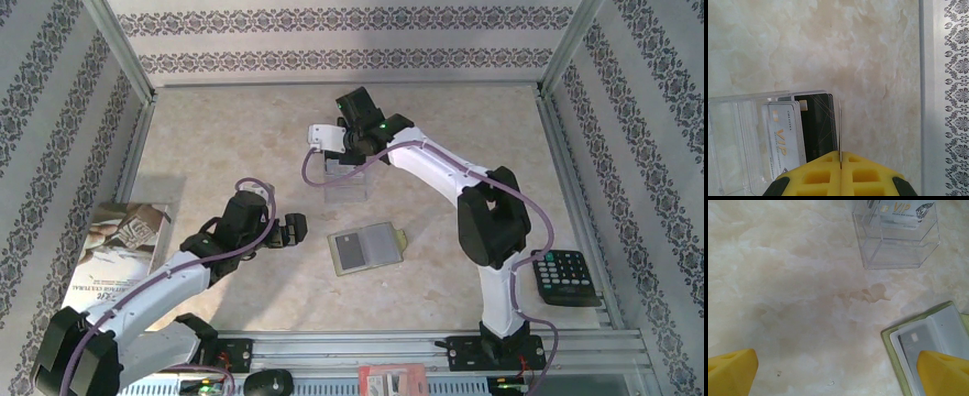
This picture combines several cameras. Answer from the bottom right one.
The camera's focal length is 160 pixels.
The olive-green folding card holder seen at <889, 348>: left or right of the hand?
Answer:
right
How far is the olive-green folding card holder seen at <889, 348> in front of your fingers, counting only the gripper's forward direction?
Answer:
around 8.9 centimeters
